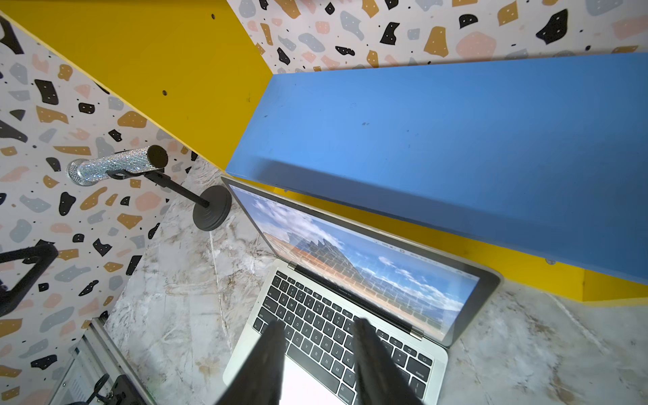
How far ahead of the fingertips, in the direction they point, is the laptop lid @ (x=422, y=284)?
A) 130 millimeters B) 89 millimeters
B)
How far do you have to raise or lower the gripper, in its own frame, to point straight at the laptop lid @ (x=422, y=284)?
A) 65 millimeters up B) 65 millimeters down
B)
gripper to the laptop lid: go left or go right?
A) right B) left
A)
